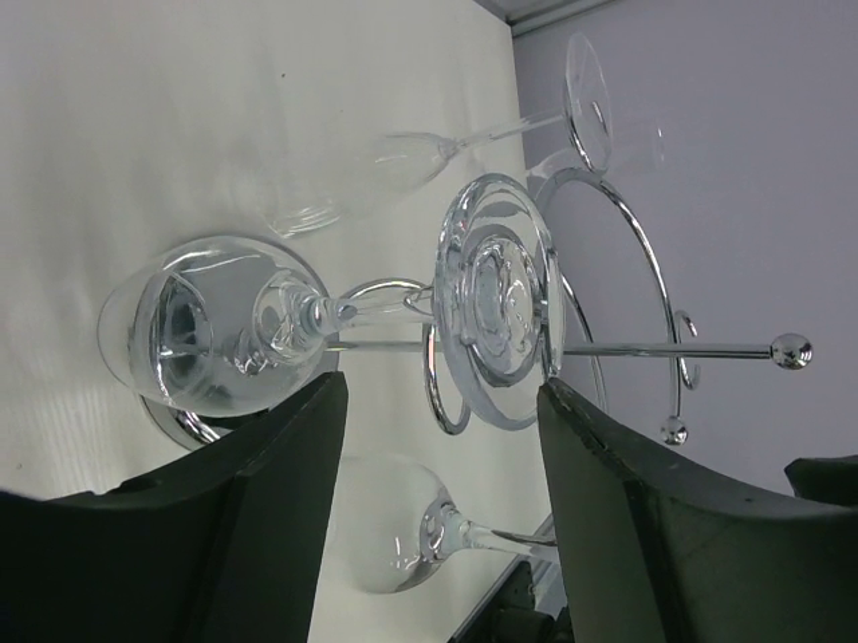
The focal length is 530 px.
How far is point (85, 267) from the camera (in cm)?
27.1
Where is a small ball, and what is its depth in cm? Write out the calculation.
Location: (791, 348)
Opposite edges: (771, 351), (811, 351)
Apparent size = 811 - 771 = 40 px
Real size ~ 1.4 cm
Distance = focal length * real size / apparent size = 530 * 1.4 / 40 = 18.6 cm
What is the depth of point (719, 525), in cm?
5.1
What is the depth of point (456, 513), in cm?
27.3
